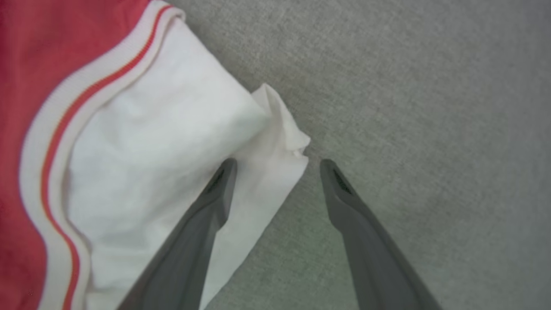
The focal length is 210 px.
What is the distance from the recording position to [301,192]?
10.8cm

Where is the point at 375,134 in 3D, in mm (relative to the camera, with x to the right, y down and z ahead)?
(54, -10, 111)

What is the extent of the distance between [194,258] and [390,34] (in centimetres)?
13.7

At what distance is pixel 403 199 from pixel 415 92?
0.06 m

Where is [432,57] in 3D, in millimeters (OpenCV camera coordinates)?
(88, -53, 113)

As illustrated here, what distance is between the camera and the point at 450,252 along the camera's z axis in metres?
0.13

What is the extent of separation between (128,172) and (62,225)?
0.04m

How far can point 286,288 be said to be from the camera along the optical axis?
0.11m

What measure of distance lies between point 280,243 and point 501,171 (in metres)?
0.15

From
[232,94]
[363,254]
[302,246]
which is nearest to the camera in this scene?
[363,254]

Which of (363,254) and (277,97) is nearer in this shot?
(363,254)

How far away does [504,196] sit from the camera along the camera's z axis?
0.425 feet

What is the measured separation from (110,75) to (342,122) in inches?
4.32

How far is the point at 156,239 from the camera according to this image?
0.329 feet

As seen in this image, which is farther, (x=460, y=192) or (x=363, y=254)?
(x=460, y=192)

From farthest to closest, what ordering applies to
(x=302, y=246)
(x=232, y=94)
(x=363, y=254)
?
(x=302, y=246)
(x=232, y=94)
(x=363, y=254)

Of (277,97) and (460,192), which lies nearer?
(277,97)

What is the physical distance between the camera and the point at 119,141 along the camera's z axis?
0.299ft

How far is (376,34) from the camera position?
10.7 cm

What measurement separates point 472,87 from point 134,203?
0.634 feet

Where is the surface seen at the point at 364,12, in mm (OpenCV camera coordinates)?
(46, -73, 106)

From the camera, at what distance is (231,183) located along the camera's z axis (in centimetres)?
9.7

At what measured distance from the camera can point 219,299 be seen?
10.9 centimetres
